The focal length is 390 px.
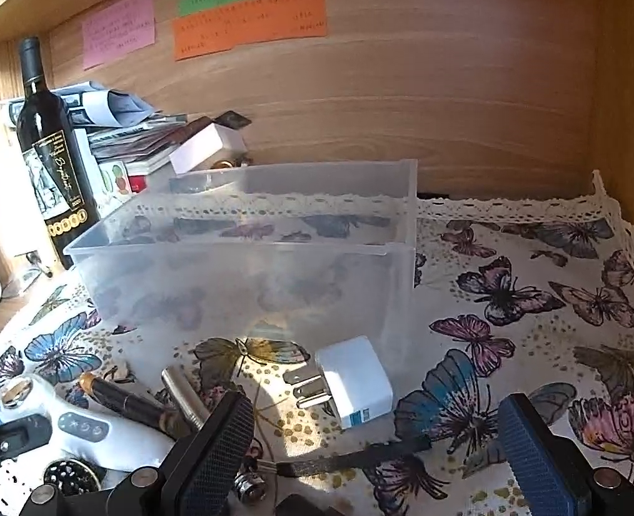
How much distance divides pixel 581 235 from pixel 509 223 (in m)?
0.075

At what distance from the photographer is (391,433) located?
0.176m

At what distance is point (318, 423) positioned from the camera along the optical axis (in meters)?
0.188

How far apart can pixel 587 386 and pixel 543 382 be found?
25mm

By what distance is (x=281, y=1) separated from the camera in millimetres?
388

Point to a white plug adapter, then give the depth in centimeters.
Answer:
(350, 381), 17.3 centimeters

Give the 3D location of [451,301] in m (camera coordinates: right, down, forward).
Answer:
(0.095, 0.030, 0.259)

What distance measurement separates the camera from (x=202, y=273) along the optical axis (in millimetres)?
229

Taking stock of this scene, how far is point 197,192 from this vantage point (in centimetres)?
41.2

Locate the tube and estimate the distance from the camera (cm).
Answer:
[127,397], 19.9 cm

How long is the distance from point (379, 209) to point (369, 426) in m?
0.268

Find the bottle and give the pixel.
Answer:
(49, 157)

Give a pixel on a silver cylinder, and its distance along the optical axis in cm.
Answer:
[184, 391], 20.3 cm

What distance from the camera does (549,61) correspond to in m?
0.339

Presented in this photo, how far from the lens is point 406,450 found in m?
0.165

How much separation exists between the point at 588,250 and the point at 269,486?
0.331 m

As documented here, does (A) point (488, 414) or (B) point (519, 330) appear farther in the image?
(B) point (519, 330)

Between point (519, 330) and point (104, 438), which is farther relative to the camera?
point (519, 330)

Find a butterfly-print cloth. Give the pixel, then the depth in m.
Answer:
(508, 288), 0.265 m

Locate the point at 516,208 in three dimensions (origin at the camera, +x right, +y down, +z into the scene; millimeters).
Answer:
(205, -56, 363)

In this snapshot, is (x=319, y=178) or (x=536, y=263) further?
(x=319, y=178)

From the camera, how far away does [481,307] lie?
0.251 metres

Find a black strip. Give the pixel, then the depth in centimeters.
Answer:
(359, 458), 16.5 centimeters
